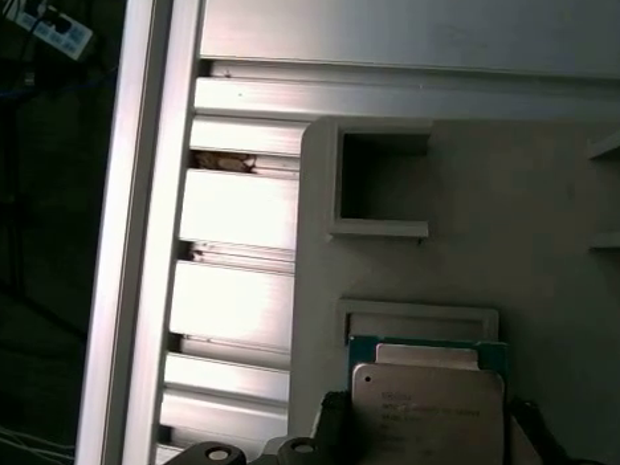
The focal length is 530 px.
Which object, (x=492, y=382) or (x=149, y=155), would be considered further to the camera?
(x=149, y=155)

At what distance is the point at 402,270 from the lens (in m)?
0.200

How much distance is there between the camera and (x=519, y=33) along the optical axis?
20.7cm

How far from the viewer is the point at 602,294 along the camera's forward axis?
0.630 ft

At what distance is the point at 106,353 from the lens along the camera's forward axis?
0.221 meters

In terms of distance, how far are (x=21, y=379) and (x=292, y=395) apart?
1.072 metres

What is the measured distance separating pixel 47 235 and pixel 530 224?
106.9 centimetres

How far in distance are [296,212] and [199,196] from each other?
4.3cm

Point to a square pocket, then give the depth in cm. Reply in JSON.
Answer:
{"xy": [384, 178], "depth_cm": 20.4}

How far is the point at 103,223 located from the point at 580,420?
0.200m

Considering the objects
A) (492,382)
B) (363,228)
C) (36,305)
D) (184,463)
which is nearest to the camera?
(184,463)

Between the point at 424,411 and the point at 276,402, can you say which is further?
the point at 276,402

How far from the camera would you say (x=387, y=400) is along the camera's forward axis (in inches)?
4.89

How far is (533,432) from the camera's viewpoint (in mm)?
110

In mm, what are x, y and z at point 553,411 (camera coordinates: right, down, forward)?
(86, 63, 191)

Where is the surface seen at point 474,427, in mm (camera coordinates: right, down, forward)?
(36, 43, 119)

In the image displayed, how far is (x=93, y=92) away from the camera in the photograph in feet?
3.442

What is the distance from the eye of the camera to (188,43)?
223 millimetres

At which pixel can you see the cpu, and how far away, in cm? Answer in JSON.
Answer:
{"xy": [427, 425], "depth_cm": 12.1}
